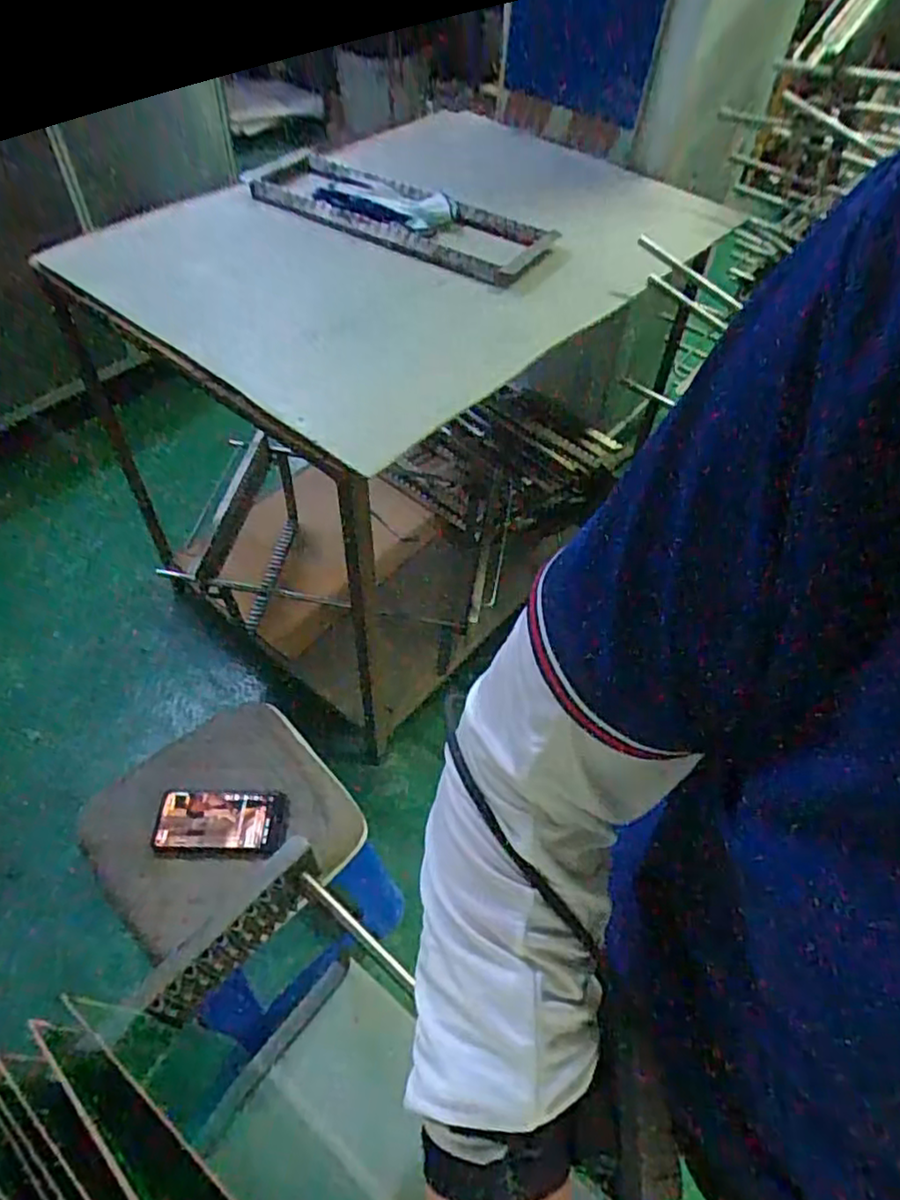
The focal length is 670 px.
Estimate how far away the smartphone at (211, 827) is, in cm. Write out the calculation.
Edges: (155, 822), (287, 825)
Physical size across the view ≈ 17.4 cm
Size in pixels = √((287 − 155)² + (825 − 822)²) = 132 px
Depth = focal length × physical size ÷ size in pixels = 670 × 17.4 ÷ 132 = 88.3 cm
